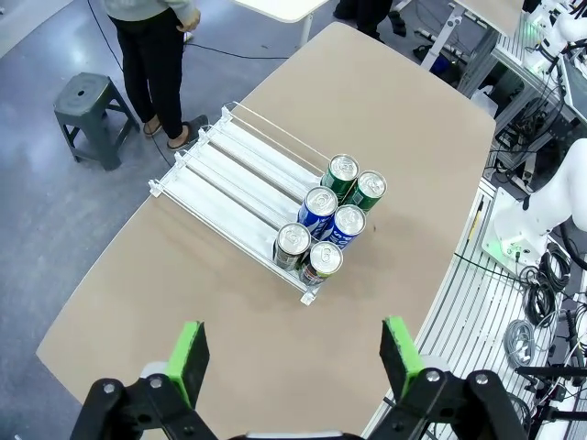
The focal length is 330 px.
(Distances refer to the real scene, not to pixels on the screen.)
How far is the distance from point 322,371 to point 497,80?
231.4 cm

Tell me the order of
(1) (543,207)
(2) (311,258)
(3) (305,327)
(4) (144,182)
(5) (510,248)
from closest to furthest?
(2) (311,258) < (3) (305,327) < (1) (543,207) < (5) (510,248) < (4) (144,182)

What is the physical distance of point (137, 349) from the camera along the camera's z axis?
51.5 centimetres

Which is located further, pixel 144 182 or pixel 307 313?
pixel 144 182

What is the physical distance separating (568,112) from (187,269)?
193.2 centimetres

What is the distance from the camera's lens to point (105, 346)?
1.660 feet

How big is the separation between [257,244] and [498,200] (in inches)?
30.57

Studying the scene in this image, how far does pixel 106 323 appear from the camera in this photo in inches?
20.51

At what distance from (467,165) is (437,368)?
81.0cm

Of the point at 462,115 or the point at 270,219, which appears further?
the point at 462,115

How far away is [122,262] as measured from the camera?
56.6 centimetres

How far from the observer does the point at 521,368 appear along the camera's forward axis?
66.2 cm

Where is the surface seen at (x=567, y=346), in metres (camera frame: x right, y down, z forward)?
(0.873, 0.401, 0.741)

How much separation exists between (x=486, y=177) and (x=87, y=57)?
2.766 metres

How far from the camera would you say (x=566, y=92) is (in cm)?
126.0

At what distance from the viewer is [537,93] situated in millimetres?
1337

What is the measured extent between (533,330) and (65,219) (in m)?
2.028

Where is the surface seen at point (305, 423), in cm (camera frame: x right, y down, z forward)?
(1.9, 36.0, 51.3)

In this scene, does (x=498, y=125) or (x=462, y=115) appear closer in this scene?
(x=462, y=115)

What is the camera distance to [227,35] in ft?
6.714

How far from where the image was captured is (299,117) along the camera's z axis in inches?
29.04

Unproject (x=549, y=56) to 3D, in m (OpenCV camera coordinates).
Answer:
(1.319, -0.859, 1.179)

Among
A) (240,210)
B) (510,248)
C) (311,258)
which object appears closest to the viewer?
(311,258)
